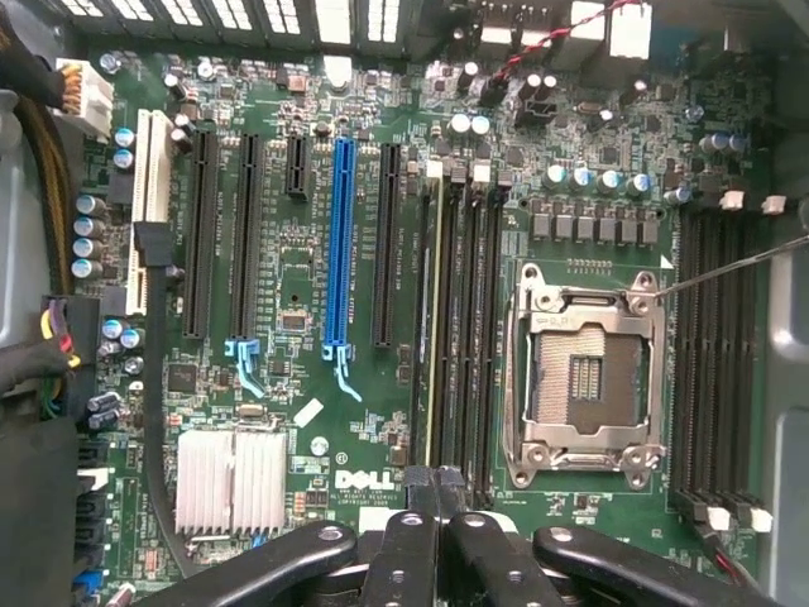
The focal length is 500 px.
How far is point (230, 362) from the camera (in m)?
0.221
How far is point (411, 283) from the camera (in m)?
0.227
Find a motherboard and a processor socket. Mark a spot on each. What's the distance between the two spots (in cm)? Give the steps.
Motherboard: pixel (425, 256), depth: about 22.6 cm
Processor socket: pixel (585, 347), depth: about 23.0 cm
Gap across the image: about 8.5 cm
Depth gap = 23.0 - 22.6 = 0.4 cm
Total distance = sqrt(gap across the image^2 + depth gap^2) = sqrt(8.5^2 + 0.4^2) = 8.5 cm
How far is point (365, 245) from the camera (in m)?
0.226
